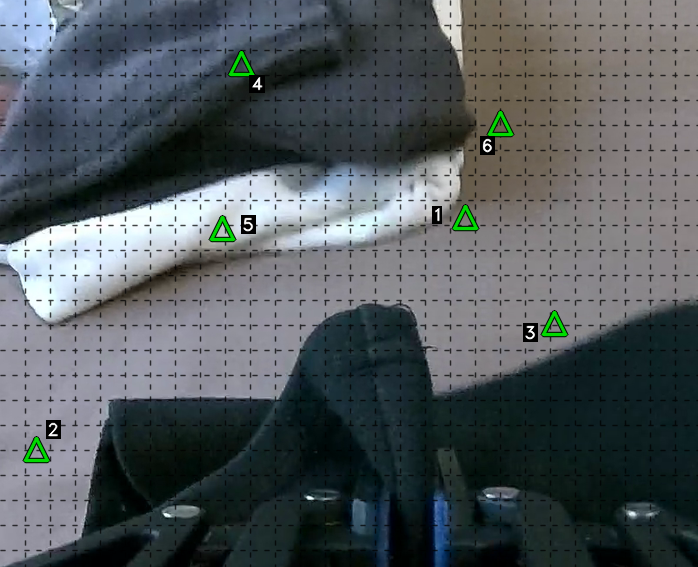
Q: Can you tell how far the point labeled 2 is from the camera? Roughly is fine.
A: 28 cm
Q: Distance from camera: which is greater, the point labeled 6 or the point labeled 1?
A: the point labeled 6
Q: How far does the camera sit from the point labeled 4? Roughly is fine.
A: 32 cm
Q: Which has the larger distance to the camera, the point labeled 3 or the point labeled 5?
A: the point labeled 5
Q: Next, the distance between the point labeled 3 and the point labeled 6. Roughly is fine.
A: 15 cm
